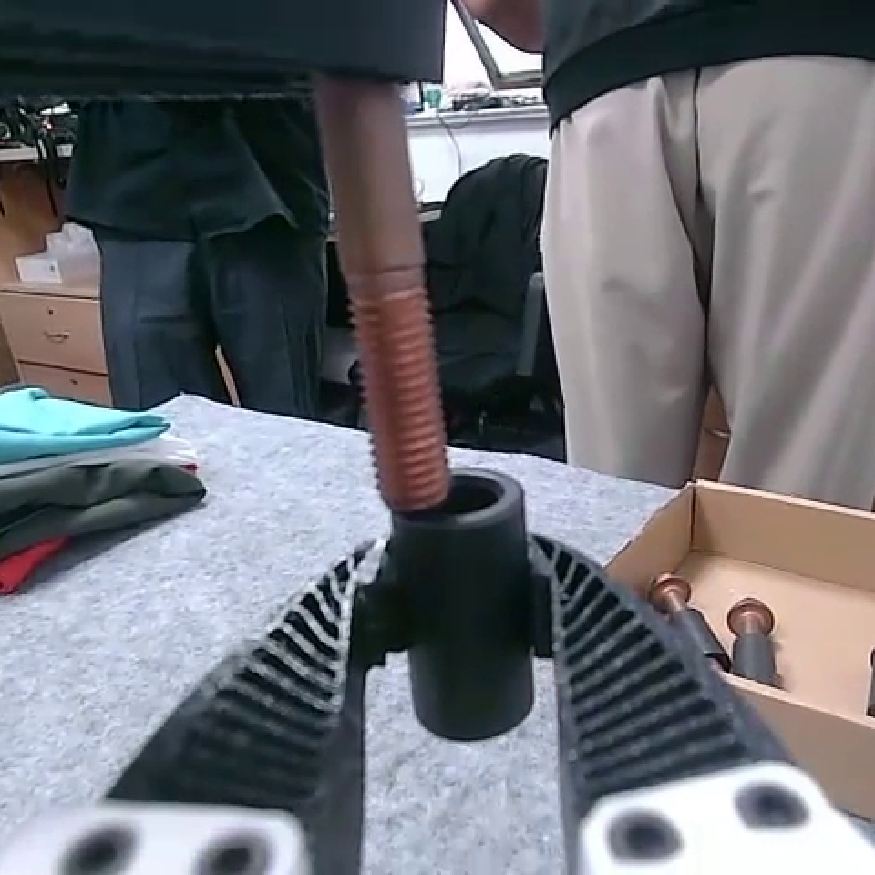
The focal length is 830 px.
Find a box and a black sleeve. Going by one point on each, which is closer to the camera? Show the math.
Box: pixel (839, 730), depth ≈ 27.2 cm
Black sleeve: pixel (469, 604), depth ≈ 12.1 cm
Compare the depths: 12.1 < 27.2
Closer to the camera: black sleeve
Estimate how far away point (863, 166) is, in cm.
61.6
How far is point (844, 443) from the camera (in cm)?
69.3
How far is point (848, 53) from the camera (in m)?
0.593
